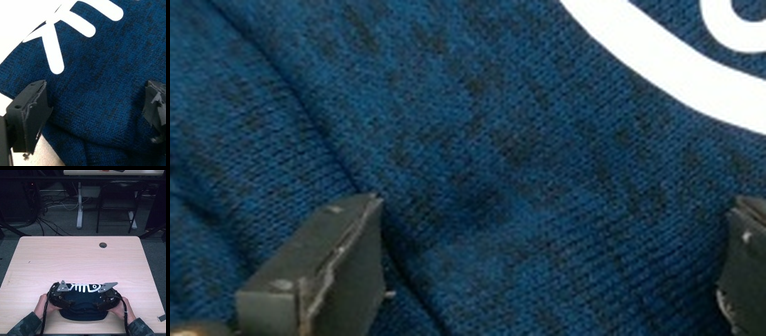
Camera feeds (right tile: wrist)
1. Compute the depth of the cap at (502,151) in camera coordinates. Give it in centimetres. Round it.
It's 13 centimetres away.
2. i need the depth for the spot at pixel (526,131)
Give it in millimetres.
About 129 millimetres from the camera.
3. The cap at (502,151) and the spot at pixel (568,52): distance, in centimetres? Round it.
3 centimetres or so.
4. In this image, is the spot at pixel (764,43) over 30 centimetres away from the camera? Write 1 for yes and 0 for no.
0
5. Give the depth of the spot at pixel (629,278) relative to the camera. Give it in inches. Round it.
It's roughly 4 inches from the lens.
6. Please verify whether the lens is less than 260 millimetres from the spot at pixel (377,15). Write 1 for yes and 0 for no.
1
